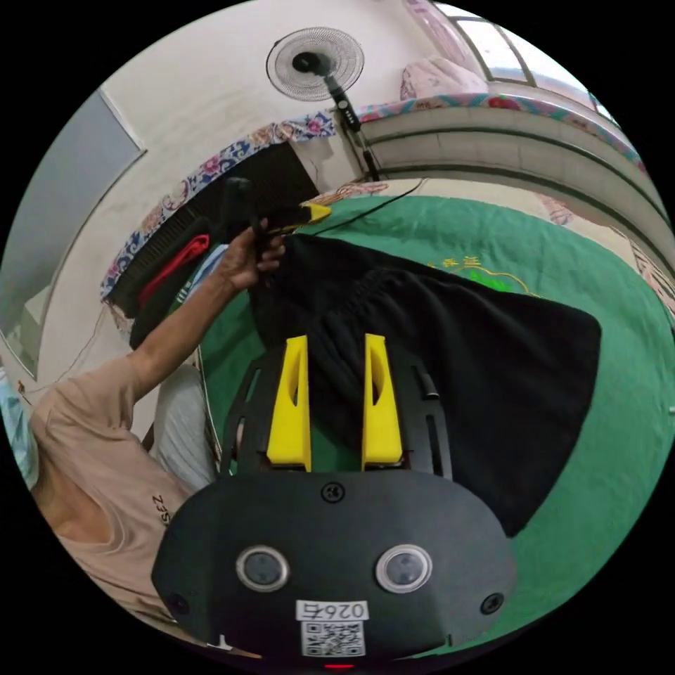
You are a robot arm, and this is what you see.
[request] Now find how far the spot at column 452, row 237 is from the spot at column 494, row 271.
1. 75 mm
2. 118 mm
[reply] 2
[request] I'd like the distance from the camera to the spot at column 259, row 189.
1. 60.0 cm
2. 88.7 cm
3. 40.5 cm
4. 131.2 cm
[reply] 2
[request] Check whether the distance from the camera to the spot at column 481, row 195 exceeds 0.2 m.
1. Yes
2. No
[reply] 1
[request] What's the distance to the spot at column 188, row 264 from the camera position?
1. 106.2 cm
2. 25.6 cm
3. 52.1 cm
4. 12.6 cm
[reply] 3
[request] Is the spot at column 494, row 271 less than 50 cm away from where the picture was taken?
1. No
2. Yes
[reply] 2
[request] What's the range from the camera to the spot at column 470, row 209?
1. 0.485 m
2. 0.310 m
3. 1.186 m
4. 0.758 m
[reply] 2
